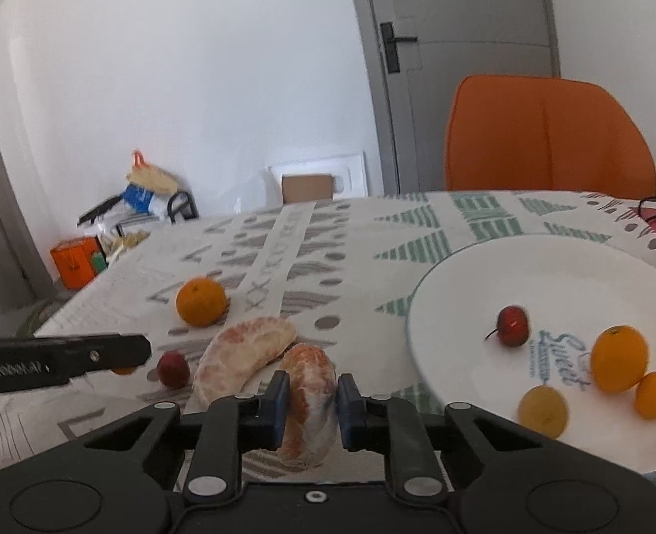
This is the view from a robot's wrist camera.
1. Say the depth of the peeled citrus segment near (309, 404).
~0.12m
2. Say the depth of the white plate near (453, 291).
~0.23m
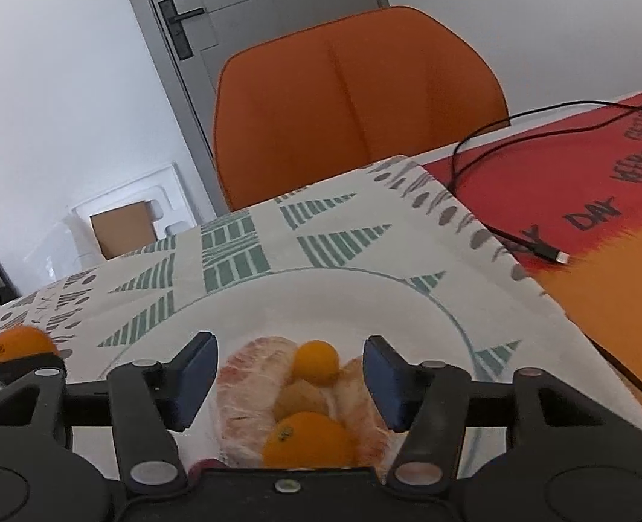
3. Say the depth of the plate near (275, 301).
~0.27m
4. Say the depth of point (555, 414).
~0.08m
